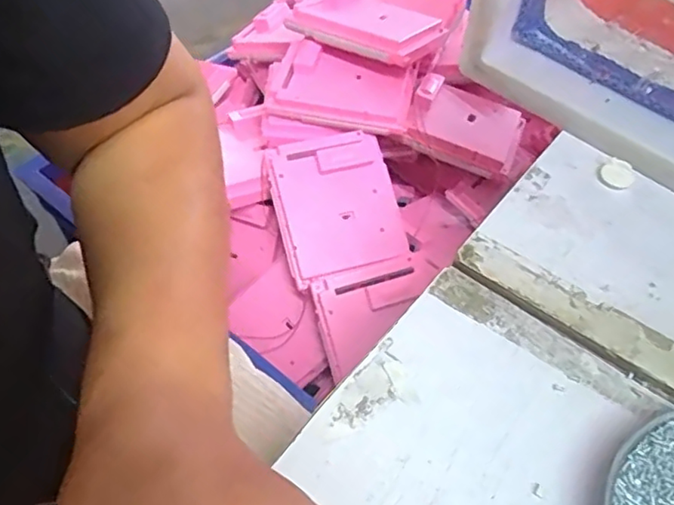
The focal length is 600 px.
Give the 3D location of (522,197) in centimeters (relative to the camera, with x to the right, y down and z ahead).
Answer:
(12.8, -3.8, 41.0)

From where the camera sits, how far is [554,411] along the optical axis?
1.053 feet

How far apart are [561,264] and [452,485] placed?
15.5cm

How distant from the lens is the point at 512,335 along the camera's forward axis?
0.351m

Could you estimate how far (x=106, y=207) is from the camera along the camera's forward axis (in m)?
0.281

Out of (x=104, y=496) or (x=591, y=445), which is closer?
(x=104, y=496)

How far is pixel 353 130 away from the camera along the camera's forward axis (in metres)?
0.680

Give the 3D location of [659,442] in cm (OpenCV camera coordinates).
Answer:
(15.7, 9.2, 28.8)

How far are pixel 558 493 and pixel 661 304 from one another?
137 mm

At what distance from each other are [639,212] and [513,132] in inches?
14.20

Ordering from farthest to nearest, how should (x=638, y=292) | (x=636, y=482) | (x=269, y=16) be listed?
(x=269, y=16) > (x=638, y=292) > (x=636, y=482)

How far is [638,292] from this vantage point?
35.9 cm

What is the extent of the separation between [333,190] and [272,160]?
0.075m

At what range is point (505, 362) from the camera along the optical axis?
0.338m

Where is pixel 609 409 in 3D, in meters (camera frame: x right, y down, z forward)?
(0.148, 0.085, 0.322)

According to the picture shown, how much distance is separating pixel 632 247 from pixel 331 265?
32.6 cm

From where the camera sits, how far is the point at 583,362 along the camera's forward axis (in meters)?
0.340

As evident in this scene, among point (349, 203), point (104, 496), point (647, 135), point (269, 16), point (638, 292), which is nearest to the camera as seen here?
point (104, 496)

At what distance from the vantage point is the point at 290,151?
66.6 centimetres

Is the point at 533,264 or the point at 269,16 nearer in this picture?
the point at 533,264

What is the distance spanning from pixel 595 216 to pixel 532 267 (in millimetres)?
71

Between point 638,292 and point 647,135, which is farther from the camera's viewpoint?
point 647,135

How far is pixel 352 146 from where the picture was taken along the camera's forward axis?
67.9cm
